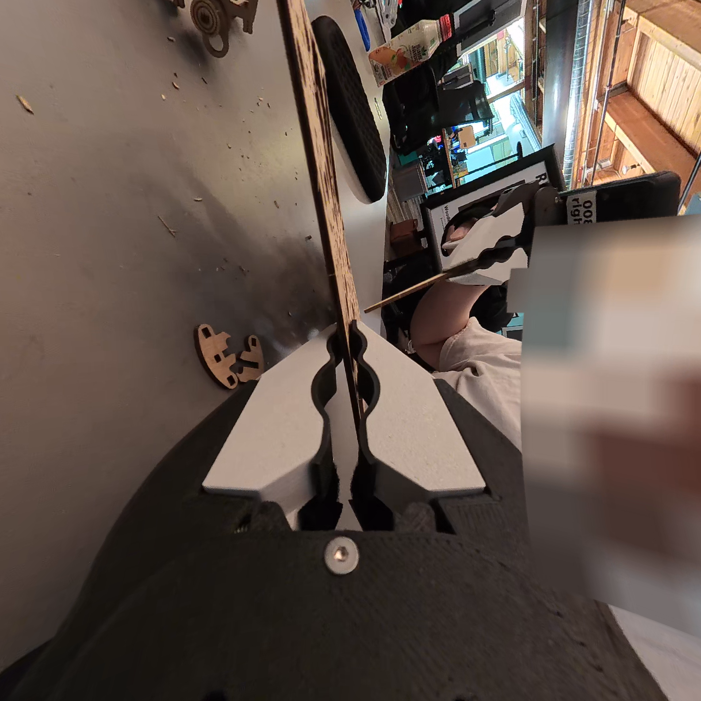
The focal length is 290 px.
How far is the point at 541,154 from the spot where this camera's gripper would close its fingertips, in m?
0.795

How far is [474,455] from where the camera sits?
0.071 meters

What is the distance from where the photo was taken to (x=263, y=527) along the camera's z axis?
0.187 ft

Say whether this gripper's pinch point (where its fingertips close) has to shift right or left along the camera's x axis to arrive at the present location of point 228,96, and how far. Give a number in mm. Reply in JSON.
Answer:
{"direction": "left", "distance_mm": 70}

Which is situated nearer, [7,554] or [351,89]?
[7,554]

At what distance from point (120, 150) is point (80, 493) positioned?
118mm

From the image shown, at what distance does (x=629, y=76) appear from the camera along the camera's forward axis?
470.2 centimetres

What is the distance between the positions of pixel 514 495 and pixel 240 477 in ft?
0.197

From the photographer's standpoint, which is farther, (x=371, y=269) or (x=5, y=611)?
(x=371, y=269)

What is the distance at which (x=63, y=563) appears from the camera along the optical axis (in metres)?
0.078

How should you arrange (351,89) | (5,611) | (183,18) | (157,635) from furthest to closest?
(351,89) > (183,18) > (5,611) > (157,635)

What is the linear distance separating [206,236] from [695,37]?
549.9 cm

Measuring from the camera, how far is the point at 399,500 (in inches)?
2.73

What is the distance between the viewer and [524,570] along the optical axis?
5.2cm

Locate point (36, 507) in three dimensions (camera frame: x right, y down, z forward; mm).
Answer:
(-80, 40, 75)

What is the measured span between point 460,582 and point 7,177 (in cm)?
14.3

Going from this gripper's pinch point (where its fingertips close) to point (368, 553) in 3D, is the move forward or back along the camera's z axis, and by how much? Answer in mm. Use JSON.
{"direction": "back", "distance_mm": 102}

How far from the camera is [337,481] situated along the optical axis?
20.5 cm

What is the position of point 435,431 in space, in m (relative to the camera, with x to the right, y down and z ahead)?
(0.022, 0.021, 0.078)

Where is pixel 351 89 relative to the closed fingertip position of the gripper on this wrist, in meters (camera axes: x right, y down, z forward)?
(0.002, -0.279, 0.179)

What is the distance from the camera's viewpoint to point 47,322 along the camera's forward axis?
0.271ft

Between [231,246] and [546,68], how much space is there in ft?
23.737

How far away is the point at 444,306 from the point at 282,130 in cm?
31.9

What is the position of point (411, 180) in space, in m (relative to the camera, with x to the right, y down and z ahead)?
(0.830, -2.312, 3.992)

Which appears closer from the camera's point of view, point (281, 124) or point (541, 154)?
point (281, 124)

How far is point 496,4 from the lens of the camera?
1.282 metres

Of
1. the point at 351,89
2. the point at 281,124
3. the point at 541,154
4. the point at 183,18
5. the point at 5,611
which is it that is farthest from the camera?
the point at 541,154
